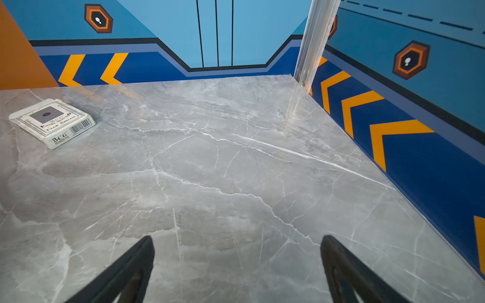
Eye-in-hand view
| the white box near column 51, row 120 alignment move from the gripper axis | Left: 289 mm, up: 6 mm |
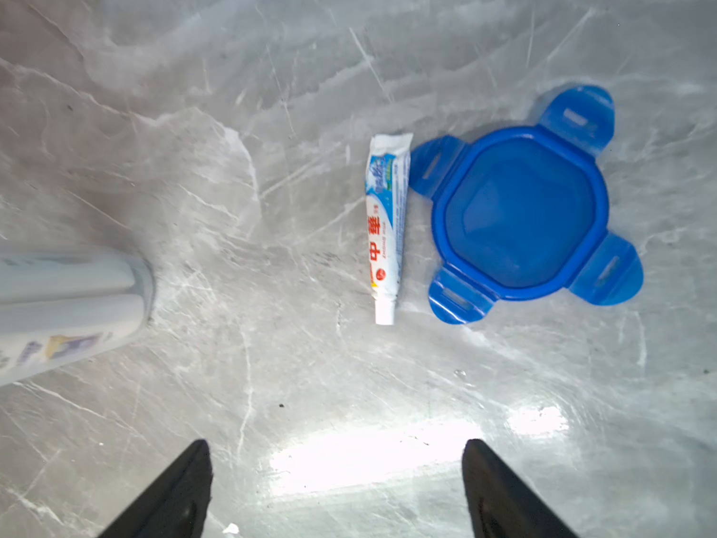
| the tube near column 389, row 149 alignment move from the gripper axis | Right: 30 mm, up: 65 mm |
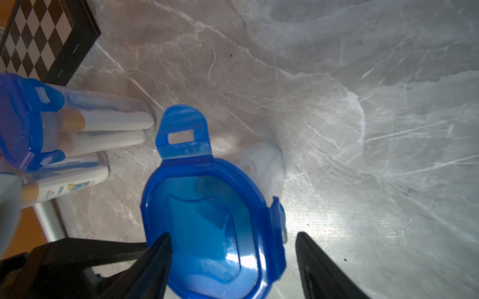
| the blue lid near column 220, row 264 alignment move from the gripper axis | Left: 8 mm, down: 11 mm |
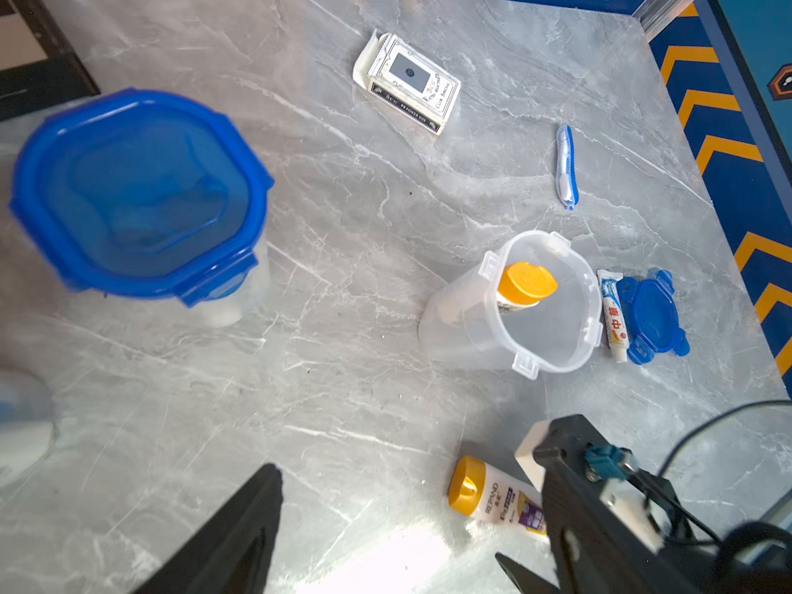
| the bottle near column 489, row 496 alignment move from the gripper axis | Right: 63 mm, down: 182 mm |
